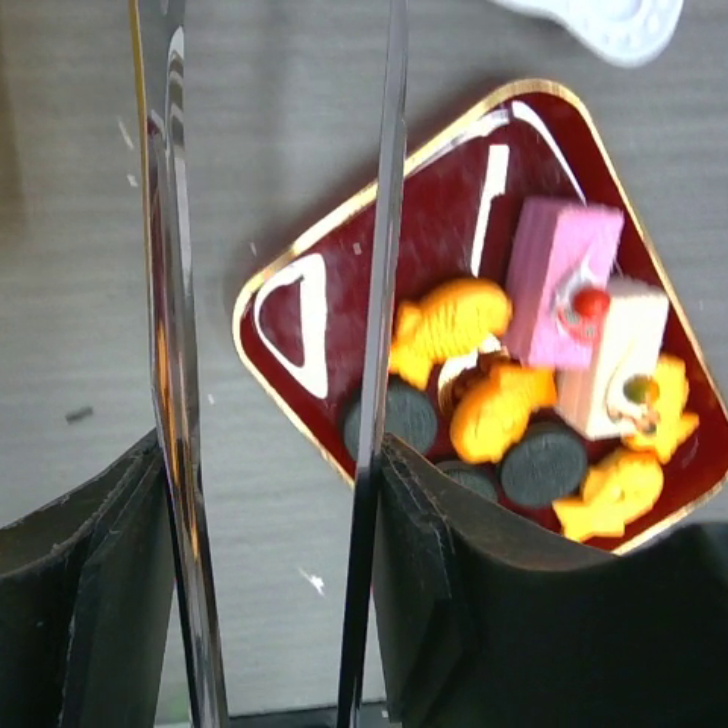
[request] Would it be wrong to say the gripper is to the right of the pink pastry at <566, 241> in the wrist camera image?
[reply] Yes
[request] Turning the camera which way, right or left, would succeed in moving the black round pastry at <546, 466> toward the centre of the frame?
[reply] Right
[request] In which direction, left or right, would the pink pastry at <566, 241> travel across the frame if it were taken away from the middle?
[reply] Right
